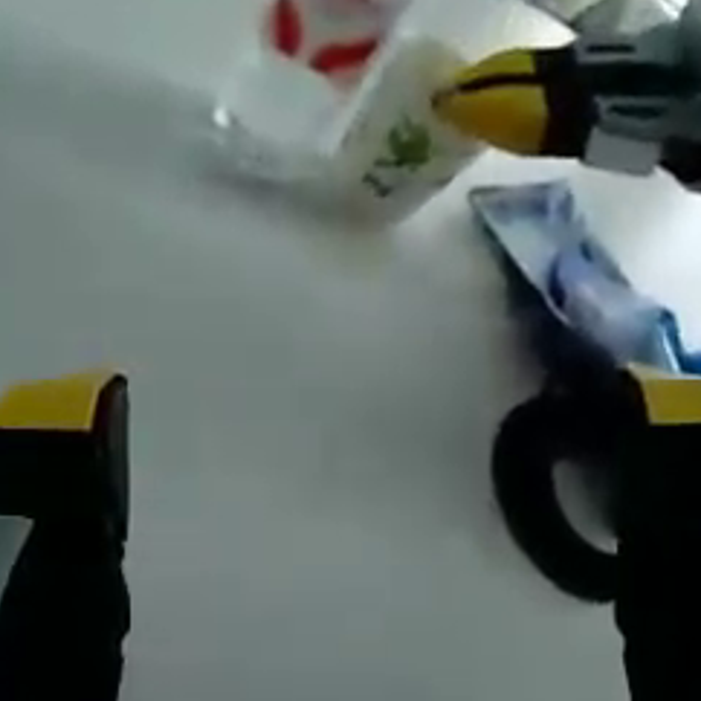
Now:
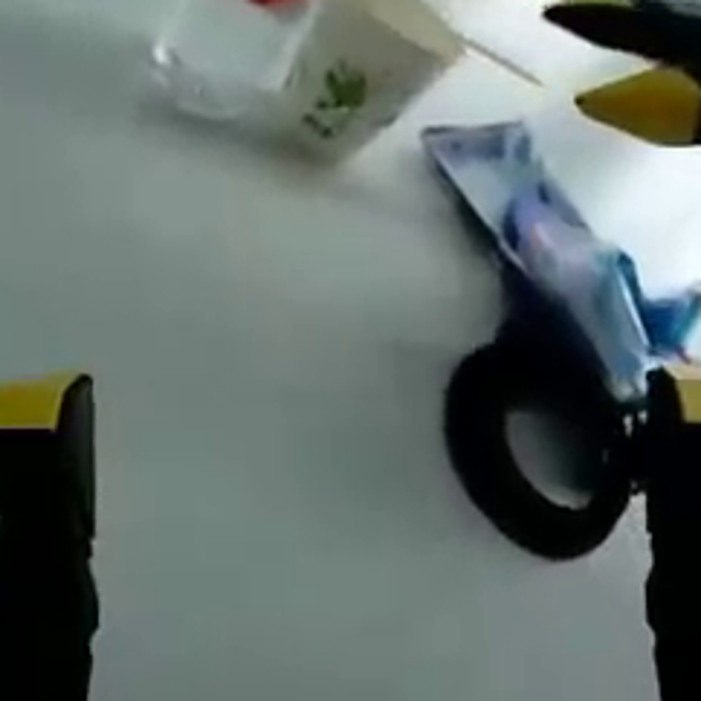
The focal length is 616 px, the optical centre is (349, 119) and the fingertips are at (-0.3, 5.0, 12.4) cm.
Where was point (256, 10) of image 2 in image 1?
[317, 77]
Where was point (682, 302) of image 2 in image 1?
out of view
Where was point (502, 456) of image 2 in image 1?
[550, 506]
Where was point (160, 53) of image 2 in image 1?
[220, 116]
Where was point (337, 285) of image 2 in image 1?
[392, 343]
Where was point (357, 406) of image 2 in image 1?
[401, 457]
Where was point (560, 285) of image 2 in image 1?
[604, 339]
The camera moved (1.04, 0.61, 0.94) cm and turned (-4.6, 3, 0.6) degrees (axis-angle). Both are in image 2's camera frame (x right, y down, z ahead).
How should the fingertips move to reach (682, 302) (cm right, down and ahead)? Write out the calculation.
In image 1: out of view, so can't triangulate
Estimated depth ~ 28.4 cm
Right of the camera ~ 17.8 cm
Down from the camera ~ 9.8 cm
From the fingertips = (right, down, depth) - fingertips = (17.8, 9.8, 28.4) - (-0.3, 5.0, 12.4) = (18.1, 4.8, 16.0) cm
Between the fingers? no
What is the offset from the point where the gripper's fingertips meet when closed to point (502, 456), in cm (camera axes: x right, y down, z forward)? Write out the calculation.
In image 1: (550, 506)
Lens distortion: too large to triangulate
Estimated depth ~ 21.0 cm
Right of the camera ~ 6.0 cm
Down from the camera ~ 13.2 cm
From the fingertips = (right, down, depth) - fingertips = (6.0, 13.2, 21.0) - (-0.3, 5.0, 12.4) = (6.3, 8.2, 8.6) cm
Between the fingers? no
